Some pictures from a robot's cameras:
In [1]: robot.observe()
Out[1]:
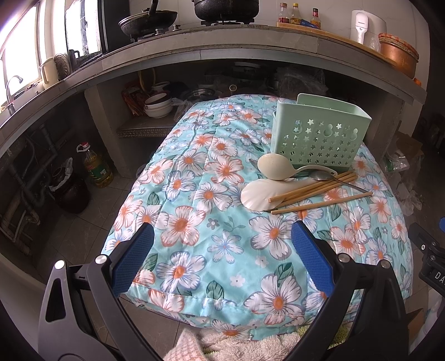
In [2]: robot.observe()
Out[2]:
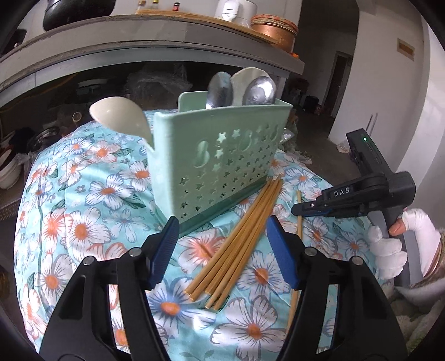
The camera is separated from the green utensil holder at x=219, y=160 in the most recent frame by 166 mm.
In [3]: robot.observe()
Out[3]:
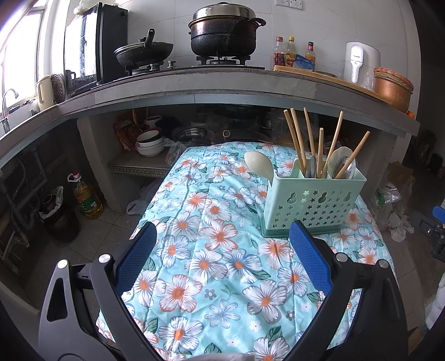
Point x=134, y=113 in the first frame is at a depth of 886 mm.
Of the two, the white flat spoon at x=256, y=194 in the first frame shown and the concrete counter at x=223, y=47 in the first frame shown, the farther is the concrete counter.
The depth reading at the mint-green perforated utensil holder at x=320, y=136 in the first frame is 259 mm.
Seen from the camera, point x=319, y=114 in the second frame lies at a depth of 3962 mm.
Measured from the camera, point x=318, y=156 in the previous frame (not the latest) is 1739 mm away.
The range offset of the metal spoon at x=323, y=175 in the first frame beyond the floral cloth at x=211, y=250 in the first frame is 76 mm.
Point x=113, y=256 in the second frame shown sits 134 mm from the camera.
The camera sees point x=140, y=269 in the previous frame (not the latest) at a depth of 65 mm.
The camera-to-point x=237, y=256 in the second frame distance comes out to 174 mm.
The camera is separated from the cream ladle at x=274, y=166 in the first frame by 271 mm.
